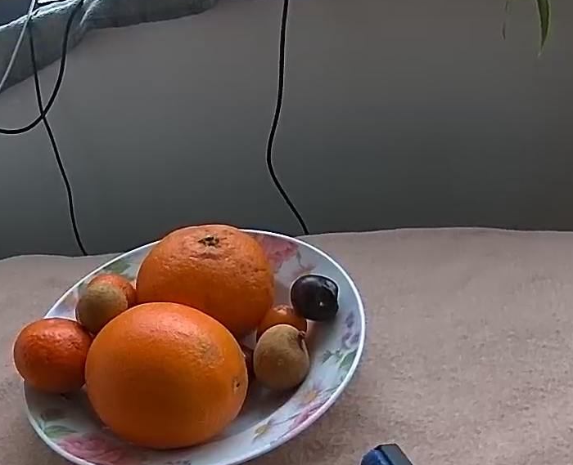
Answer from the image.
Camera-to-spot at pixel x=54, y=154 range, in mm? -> Close to 492 mm.
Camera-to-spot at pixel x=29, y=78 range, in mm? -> Close to 451 mm.
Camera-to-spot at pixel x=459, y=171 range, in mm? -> Close to 479 mm.
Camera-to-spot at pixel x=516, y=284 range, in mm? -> Close to 300 mm.
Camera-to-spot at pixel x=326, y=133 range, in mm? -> Close to 469 mm.
